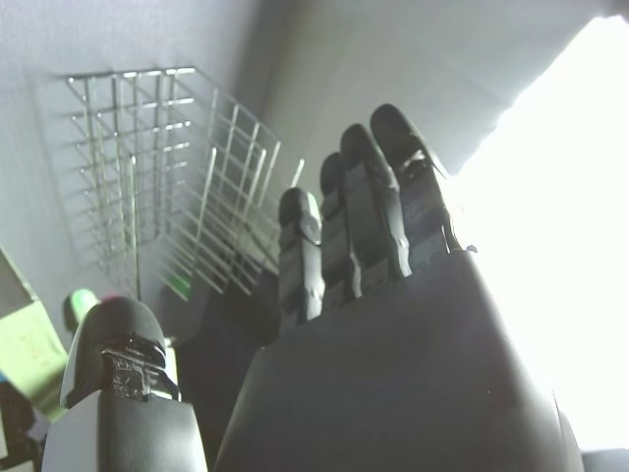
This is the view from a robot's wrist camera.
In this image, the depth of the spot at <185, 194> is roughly 466 mm.
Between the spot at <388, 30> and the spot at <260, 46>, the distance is 153 mm.
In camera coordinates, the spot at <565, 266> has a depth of 437 mm.
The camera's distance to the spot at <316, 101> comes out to 439 mm.
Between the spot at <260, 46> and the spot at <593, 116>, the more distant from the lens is the spot at <260, 46>.
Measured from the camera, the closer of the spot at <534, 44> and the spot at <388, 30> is the spot at <534, 44>.
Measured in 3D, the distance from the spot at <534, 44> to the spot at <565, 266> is 287 mm.
